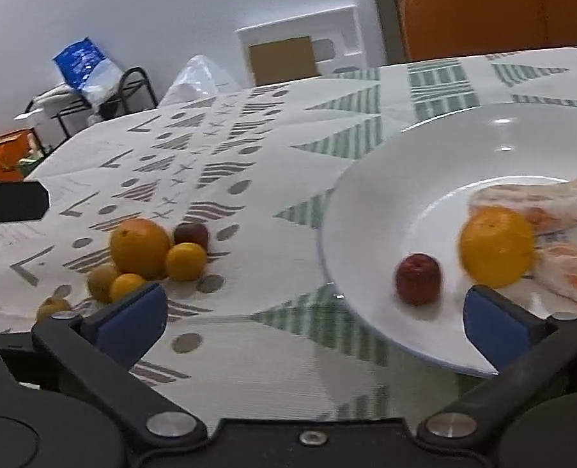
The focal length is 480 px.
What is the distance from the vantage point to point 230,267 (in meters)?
0.298

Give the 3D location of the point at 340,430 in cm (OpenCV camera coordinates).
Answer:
(0.7, 2.7, 6.0)

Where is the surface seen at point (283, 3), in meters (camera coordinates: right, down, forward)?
(-0.025, -0.842, 1.608)

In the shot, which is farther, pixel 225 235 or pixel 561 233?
pixel 225 235

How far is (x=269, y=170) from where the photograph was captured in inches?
14.38

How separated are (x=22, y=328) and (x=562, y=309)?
340 mm

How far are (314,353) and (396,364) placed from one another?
41mm

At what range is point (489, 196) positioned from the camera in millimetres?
250

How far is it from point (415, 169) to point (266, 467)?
25.6cm

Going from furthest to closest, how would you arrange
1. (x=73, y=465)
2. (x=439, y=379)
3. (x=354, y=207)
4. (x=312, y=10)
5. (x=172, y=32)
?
(x=172, y=32)
(x=312, y=10)
(x=354, y=207)
(x=439, y=379)
(x=73, y=465)

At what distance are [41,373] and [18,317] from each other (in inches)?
11.11

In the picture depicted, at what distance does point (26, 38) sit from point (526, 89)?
7.537 ft

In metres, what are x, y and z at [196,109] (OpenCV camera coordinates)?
(-0.110, -0.145, 0.543)

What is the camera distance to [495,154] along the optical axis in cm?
28.1

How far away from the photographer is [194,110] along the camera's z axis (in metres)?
0.545

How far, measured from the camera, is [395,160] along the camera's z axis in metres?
0.286

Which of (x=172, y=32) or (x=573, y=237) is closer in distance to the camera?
(x=573, y=237)

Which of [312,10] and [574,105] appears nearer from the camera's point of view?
[574,105]

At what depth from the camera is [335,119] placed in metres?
0.416

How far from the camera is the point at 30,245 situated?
1.271 ft

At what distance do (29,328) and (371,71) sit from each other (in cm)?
41.6

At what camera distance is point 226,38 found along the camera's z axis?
5.717ft

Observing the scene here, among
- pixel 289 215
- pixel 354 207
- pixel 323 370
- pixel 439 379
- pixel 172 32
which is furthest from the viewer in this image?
pixel 172 32
